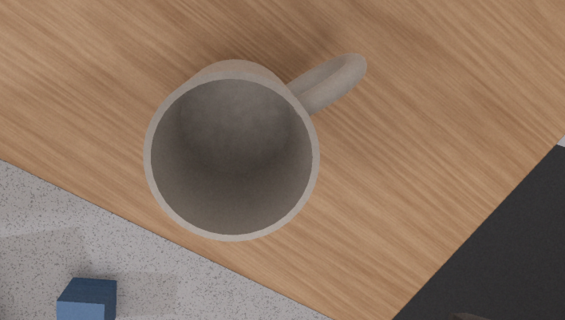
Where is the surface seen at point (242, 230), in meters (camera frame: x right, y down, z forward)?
(-0.017, 0.030, 0.196)

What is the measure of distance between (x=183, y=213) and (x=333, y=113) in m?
0.12

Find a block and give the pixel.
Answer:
[88,309]

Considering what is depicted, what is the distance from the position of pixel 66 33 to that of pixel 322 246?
0.653 ft

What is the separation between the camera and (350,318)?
31.5cm

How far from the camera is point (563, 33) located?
0.28m

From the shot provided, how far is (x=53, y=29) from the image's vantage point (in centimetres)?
25.1

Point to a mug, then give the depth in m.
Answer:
[241,145], 0.273 m

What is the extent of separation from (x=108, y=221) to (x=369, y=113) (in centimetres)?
17.3

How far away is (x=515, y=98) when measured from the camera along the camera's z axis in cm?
28.3

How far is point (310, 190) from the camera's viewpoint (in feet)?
0.62

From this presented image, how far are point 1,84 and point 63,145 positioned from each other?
0.154 feet

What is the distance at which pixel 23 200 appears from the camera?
27.4 centimetres

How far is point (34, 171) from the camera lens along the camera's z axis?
271 millimetres

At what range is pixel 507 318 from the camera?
0.66 metres

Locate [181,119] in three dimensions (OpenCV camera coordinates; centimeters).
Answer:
(-5.9, -2.4, 26.6)
